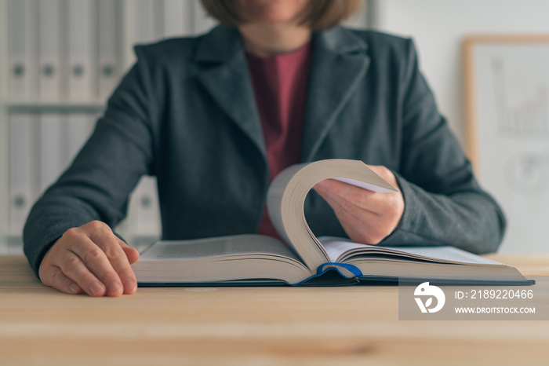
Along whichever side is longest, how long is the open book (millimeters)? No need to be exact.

399 millimeters

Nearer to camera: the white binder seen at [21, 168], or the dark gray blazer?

the dark gray blazer

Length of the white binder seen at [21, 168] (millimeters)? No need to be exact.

274 millimeters

